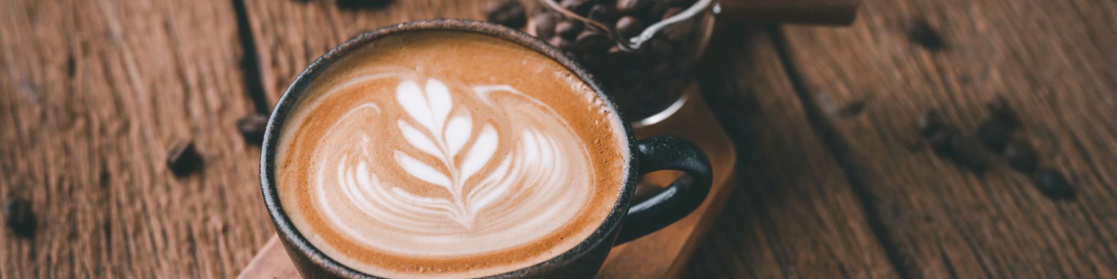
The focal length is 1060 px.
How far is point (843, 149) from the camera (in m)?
0.34
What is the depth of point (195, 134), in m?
0.33
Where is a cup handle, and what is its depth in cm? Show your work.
Location: (671, 193)
Edges: (623, 242), (690, 143)
Size in pixels = sqrt((690 - 623)**2 + (242 - 143)**2) = 120 px
Actual size ~ 2.9 cm
Depth = focal length * actual size / size in pixels = 1060 * 2.9 / 120 = 25.6 cm
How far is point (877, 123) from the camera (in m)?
0.35
